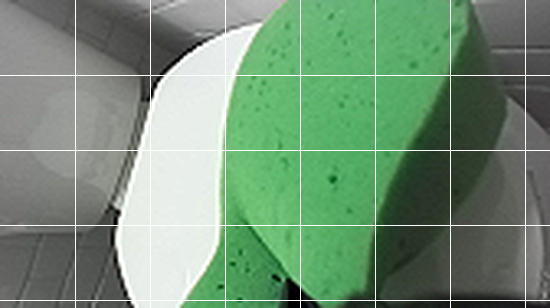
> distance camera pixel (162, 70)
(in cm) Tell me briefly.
68.2cm, roughly.
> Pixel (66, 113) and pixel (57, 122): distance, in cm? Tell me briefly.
That's roughly 1.9cm.
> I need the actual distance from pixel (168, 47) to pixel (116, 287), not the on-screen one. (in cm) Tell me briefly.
Around 65.1cm, point to point.
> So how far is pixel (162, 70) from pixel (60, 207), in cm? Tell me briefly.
That's roughly 38.9cm.
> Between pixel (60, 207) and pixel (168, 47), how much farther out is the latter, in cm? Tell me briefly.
Roughly 23.6cm farther from the camera.
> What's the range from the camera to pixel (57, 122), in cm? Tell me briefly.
It's roughly 41.3cm from the lens.
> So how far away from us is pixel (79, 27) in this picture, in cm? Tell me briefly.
Pixel (79, 27) sits about 57.0cm away.
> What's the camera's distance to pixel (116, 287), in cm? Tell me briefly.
Estimated at 78.4cm.
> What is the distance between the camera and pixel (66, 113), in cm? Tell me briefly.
Roughly 41.9cm.
